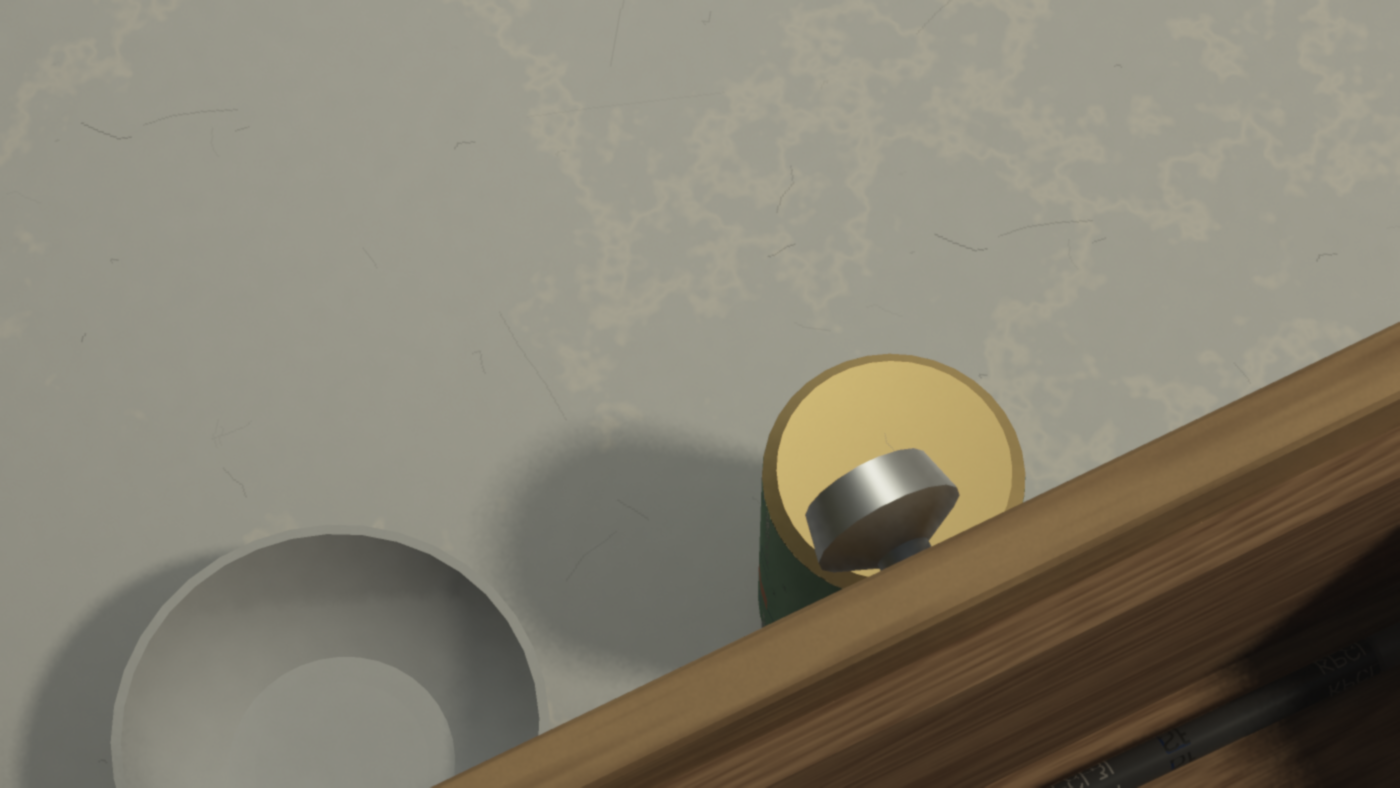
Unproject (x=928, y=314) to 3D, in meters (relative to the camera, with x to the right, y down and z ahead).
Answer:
(0.073, -0.025, 1.143)

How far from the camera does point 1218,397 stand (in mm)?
1131

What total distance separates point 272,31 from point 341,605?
20.9cm

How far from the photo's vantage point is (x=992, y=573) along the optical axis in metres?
0.579

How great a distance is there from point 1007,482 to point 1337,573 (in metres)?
0.363

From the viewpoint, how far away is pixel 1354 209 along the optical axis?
3.794 ft

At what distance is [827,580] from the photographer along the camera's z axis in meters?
0.996

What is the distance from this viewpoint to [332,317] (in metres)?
1.143

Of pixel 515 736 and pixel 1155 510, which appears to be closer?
pixel 1155 510

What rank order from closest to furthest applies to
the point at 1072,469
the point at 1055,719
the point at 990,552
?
the point at 990,552
the point at 1055,719
the point at 1072,469

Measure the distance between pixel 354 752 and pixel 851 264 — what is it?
0.224m

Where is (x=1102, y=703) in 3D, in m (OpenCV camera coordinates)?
(0.072, 0.055, 0.641)

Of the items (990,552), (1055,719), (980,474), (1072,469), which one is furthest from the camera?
(1072,469)

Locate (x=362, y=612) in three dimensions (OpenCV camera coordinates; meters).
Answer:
(-0.103, 0.066, 1.090)

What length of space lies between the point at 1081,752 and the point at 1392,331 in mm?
108

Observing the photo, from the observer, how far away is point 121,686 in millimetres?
1054

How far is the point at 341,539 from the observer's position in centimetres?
107.4

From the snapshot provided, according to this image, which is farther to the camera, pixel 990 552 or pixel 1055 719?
pixel 1055 719

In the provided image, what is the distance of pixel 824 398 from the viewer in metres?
1.012

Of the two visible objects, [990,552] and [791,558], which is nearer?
[990,552]

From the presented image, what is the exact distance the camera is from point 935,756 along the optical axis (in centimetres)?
61.7

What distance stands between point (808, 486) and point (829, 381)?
0.032 meters
